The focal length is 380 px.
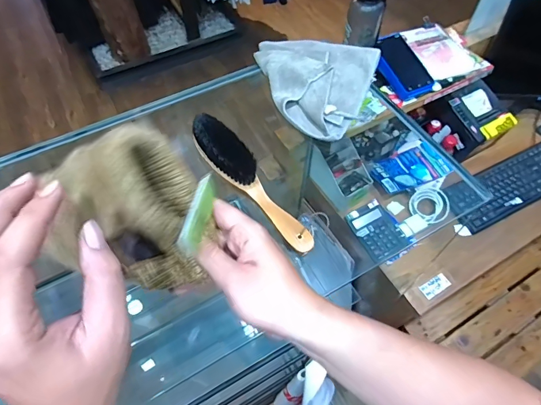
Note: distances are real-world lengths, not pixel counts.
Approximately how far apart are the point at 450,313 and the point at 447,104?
0.597 meters

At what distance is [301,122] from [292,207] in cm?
59.3

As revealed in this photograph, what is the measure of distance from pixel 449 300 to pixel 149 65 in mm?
2341

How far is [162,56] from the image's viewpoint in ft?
8.658

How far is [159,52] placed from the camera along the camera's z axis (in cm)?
261.3

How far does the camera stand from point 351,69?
630mm

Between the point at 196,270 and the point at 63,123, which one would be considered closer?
the point at 196,270

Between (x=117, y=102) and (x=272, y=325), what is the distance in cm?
252.0

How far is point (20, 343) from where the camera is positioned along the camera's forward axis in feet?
0.669

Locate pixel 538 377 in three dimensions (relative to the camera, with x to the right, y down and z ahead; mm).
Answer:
(1098, 716, 1560)

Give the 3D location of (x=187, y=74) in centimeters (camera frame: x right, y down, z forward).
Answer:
(-57.1, -88.5, 263.6)

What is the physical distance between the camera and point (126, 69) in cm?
255.5

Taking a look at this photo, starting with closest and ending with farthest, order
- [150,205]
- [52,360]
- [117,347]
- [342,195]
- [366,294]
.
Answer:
[52,360], [117,347], [150,205], [342,195], [366,294]

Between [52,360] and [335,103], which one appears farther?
[335,103]

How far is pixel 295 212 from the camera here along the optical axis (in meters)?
1.149

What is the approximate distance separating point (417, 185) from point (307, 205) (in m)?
0.307

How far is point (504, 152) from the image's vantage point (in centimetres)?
125.7

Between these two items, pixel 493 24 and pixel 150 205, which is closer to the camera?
pixel 150 205

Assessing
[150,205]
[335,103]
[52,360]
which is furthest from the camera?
[335,103]

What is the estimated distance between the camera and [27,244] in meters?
0.204

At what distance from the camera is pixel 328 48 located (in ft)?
2.170

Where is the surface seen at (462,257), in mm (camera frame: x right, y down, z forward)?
(479, 137, 953)

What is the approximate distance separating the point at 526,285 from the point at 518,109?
0.560 meters
